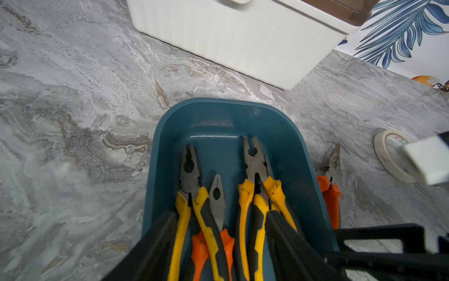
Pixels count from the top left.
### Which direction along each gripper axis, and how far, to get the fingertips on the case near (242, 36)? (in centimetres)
3.2 centimetres to the right, 10.1 centimetres up and 20.2 centimetres forward

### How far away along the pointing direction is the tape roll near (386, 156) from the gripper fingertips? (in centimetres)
17.3 centimetres

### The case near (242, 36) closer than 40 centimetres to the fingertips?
Yep

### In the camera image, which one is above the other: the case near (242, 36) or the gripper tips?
The case near (242, 36)

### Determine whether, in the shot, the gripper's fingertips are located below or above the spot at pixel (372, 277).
Above

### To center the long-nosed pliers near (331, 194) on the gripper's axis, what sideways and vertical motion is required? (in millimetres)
135 millimetres to the right and 63 millimetres down

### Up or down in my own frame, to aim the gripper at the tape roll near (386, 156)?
Down

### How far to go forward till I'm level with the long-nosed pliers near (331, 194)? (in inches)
3.1 inches

